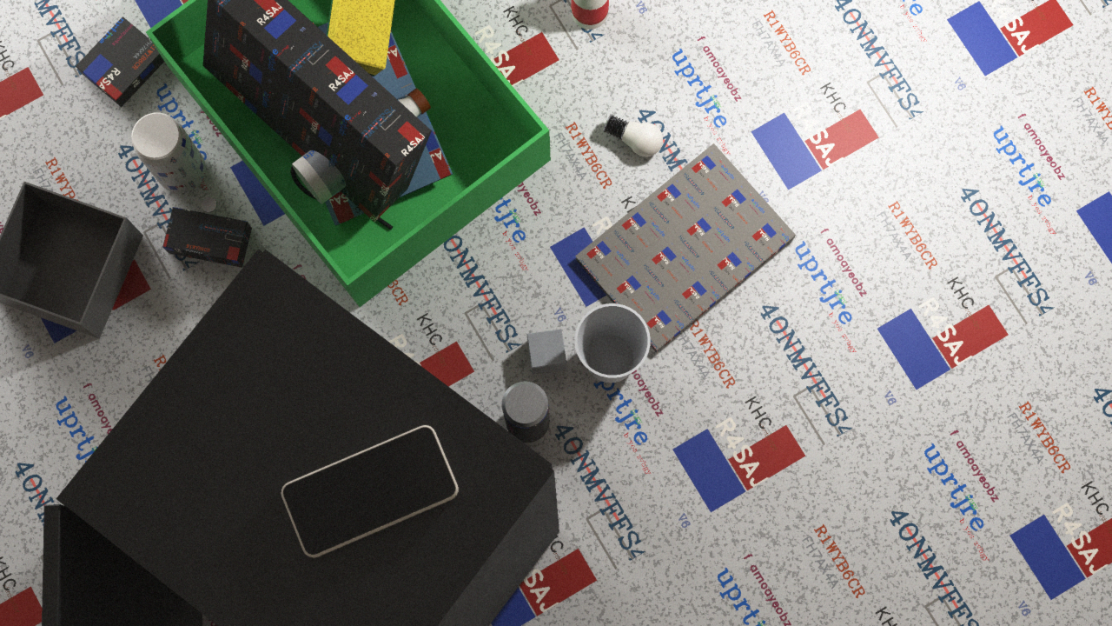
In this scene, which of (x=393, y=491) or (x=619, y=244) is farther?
(x=619, y=244)

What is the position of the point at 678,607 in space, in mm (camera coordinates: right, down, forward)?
(144, 347, 2075)

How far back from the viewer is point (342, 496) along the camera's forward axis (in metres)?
1.501

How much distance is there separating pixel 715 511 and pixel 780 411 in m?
0.145

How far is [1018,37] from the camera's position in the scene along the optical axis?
87.41 inches

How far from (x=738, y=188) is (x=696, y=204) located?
57 millimetres

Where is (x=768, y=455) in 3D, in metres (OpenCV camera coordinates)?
(0.255, 0.171, 2.112)

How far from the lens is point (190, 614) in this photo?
2012 millimetres

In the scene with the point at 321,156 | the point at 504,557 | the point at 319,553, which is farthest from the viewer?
the point at 321,156

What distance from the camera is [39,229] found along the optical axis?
217.6 cm

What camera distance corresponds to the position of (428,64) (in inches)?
87.27

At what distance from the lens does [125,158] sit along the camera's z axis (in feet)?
7.210

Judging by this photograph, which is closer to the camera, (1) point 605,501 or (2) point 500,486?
(2) point 500,486

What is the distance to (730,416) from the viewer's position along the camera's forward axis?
2.122m

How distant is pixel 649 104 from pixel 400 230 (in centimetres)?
35.1

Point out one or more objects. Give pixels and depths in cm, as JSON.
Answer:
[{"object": "box", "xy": [315, 96], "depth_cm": 196.1}, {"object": "bin", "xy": [64, 259], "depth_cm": 216.8}]

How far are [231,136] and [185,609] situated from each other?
0.551 metres

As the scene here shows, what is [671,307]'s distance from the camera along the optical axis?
213.6 centimetres
